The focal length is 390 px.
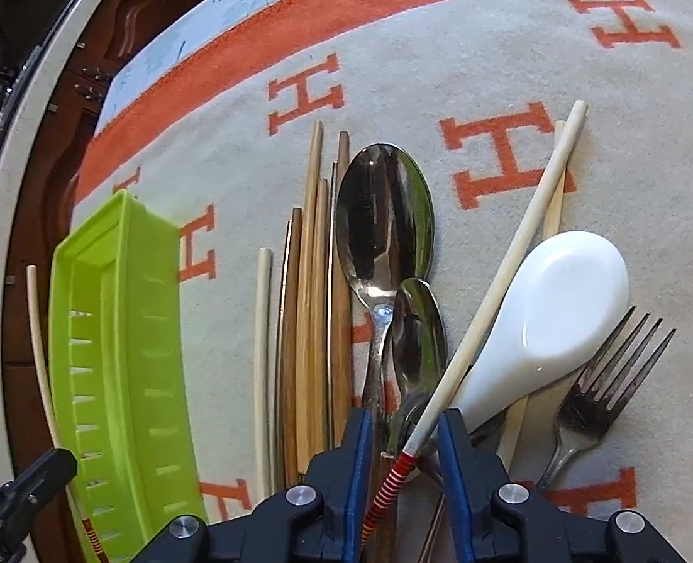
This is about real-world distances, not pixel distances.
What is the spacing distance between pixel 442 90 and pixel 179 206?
0.17 meters

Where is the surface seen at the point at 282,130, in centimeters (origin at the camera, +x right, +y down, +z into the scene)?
(-3.6, -8.1, 19.5)

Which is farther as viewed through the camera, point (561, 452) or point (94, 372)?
point (94, 372)

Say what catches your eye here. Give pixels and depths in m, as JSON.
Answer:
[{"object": "white ceramic spoon", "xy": [560, 299], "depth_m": 0.107}, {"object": "fork", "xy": [603, 387], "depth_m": 0.106}]

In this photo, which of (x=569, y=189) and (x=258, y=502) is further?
(x=258, y=502)

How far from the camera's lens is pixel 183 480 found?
0.579 feet

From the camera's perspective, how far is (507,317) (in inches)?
4.47

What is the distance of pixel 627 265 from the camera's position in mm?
110

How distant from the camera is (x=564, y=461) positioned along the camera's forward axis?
107 millimetres

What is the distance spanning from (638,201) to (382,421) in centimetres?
13.0

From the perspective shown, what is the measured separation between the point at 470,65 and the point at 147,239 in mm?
185

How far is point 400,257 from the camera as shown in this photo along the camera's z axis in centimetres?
13.6

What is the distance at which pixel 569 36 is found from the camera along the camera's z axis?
13.2cm

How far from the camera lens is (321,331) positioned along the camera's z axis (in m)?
0.16

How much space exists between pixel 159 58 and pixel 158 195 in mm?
194

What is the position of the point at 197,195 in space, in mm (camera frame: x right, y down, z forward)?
(-91, -53, 218)

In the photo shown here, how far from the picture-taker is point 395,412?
0.13 metres

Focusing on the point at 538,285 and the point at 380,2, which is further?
the point at 380,2
